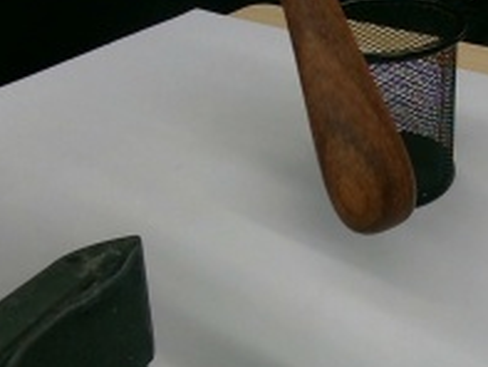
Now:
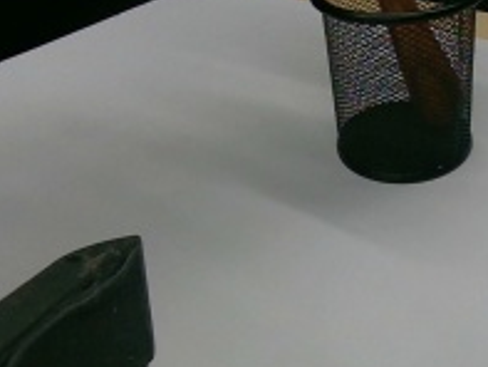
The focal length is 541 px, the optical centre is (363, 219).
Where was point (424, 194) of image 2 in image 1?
[410, 221]
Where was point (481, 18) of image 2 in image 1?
[462, 51]
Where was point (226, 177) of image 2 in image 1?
[218, 205]
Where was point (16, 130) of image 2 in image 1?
[8, 158]
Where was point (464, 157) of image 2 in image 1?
[447, 185]
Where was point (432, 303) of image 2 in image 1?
[417, 328]
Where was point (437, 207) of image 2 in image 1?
[422, 234]
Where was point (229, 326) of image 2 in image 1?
[221, 351]
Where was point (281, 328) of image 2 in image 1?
[272, 353]
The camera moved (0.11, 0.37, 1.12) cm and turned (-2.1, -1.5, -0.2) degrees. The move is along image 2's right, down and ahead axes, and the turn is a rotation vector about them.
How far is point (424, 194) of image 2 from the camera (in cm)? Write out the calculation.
In image 1: (410, 221)
Lens distortion: small
With the camera's turn undone = (410, 221) rotated by (2.1, 1.5, 0.2) degrees = (424, 201)
Parallax in y = 201 − 194 = 7 px, too small to triangulate
Depth ≈ 29.8 cm
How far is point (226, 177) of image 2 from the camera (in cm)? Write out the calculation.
In image 1: (218, 205)
Lens distortion: small
With the camera's turn undone = (218, 205) rotated by (2.1, 1.5, 0.2) degrees = (233, 185)
Parallax in y = 185 − 177 = 8 px, too small to triangulate
Depth ≈ 32.4 cm
